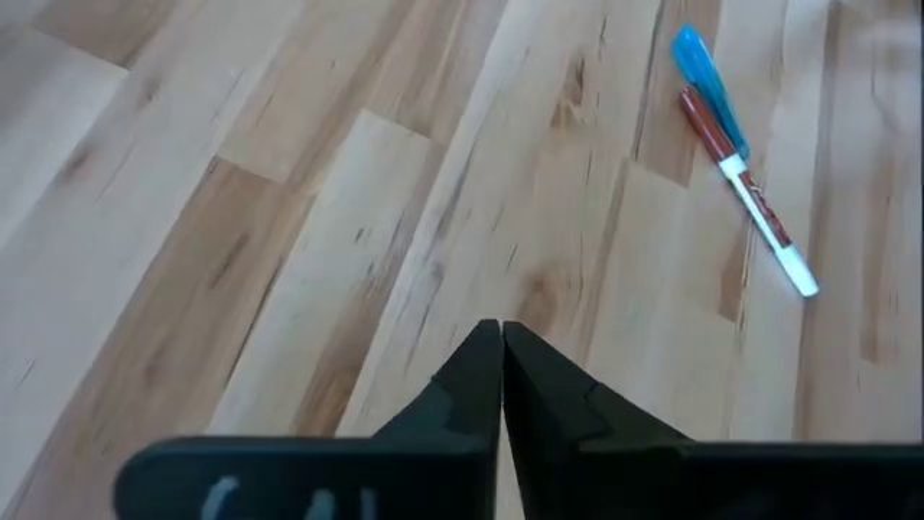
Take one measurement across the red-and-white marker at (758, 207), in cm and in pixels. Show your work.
Actual size ≈ 13.8 cm
Edges: (683, 90), (815, 294)
Apparent size = √((815 − 683)² + (294 − 90)²) = 243 px
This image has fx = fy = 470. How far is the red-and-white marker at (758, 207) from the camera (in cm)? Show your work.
Depth = focal length × actual size / apparent size = 470 × 13.8 / 243 = 26.7 cm
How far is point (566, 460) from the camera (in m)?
0.06
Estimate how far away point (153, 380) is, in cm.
16.7
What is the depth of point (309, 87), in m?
0.21
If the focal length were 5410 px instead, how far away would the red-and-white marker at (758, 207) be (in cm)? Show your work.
Depth = focal length × actual size / apparent size = 5410 × 13.8 / 243 = 307.2 cm
